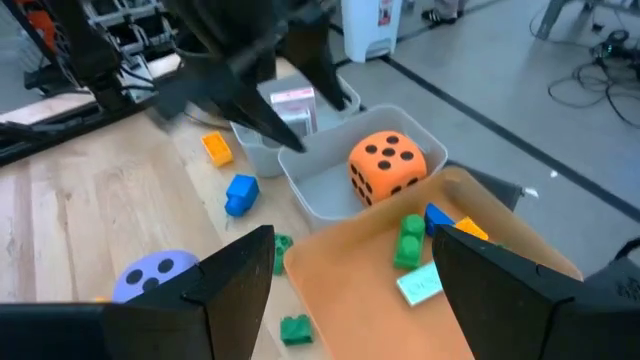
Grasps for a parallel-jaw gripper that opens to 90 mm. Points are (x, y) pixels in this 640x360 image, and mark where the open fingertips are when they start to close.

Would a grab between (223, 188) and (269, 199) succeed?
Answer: Yes

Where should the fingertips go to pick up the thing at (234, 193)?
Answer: [[218, 198], [267, 203]]

